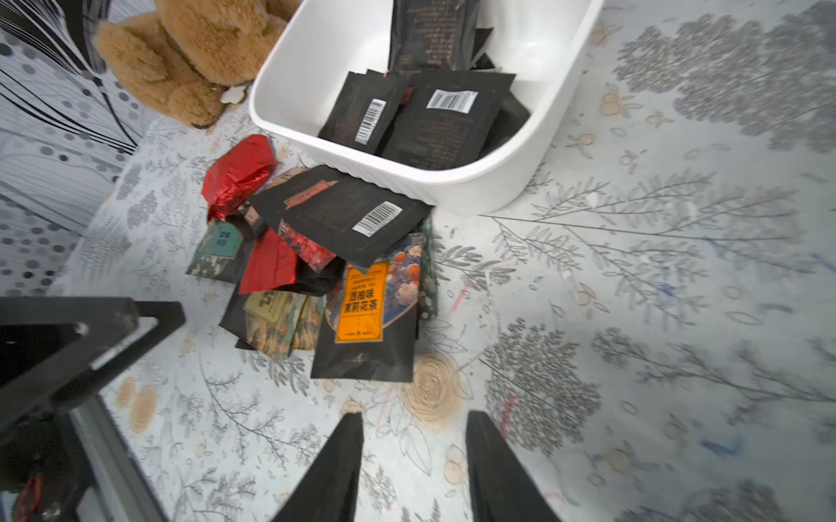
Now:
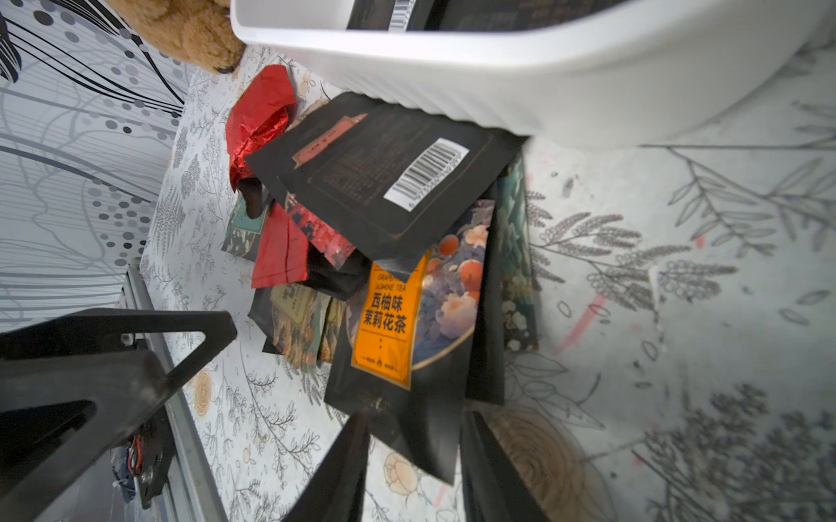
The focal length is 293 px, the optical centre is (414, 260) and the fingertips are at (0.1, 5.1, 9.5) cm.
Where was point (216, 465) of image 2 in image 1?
[158, 473]
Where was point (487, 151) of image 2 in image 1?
[412, 210]
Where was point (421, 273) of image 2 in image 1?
[385, 273]
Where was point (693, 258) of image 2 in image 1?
[501, 266]
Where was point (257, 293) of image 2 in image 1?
[230, 305]
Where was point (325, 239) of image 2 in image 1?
[309, 253]
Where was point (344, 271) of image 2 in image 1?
[322, 276]
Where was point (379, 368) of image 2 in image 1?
[359, 336]
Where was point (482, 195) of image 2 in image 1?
[410, 231]
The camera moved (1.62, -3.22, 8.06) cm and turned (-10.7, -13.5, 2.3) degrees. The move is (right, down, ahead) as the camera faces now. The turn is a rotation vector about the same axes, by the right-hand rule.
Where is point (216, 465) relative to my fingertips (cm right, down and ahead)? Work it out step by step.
In image 1: (158, 473)
Lens distortion: small
Corrected for the turn = (158, 473) rotated by (10.7, 13.5, -2.3) degrees = (283, 383)
Shift in y = 383 - 465 = -82 px
Pixels from centre = 383 - 260 = 123 px
Depth = (focal length · move down - pixels from centre · move ahead) / shift = (293 · (-3.22) - 123 · 8.06) / (-82) = (-943.46 - 991.38) / (-82) = -1934.84 / (-82) = 23.6 cm
Right of the camera ≈ -16.0 cm
Down from the camera ≈ 15.4 cm
From the fingertips = (right, down, depth) - fingertips = (-16.0, 15.4, 23.6) - (0.1, 5.1, 9.5) = (-16.1, 10.3, 14.1) cm
Is that point where the fingertips would close? no
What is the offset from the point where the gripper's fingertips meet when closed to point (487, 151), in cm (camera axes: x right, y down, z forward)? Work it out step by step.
In image 1: (412, 210)
Lens distortion: small
Corrected for the turn = (412, 210) rotated by (10.7, 13.5, -2.3) degrees = (481, 147)
Shift in x = 481 - 487 = -6 px, too small to triangulate
Depth ≈ 11.4 cm
Right of the camera ≈ 2.9 cm
Down from the camera ≈ -4.0 cm
From the fingertips = (right, down, depth) - fingertips = (2.9, -4.0, 11.4) - (0.1, 5.1, 9.5) = (2.8, -9.1, 1.9) cm
Is that point where the fingertips would close? no
